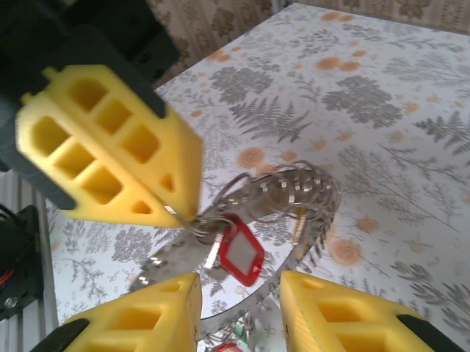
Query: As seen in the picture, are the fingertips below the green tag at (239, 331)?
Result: no
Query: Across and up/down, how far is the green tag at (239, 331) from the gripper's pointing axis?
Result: right by 0.002 m and down by 0.177 m
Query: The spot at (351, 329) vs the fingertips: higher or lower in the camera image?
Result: lower
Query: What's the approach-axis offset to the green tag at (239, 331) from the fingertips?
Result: 0.113 m
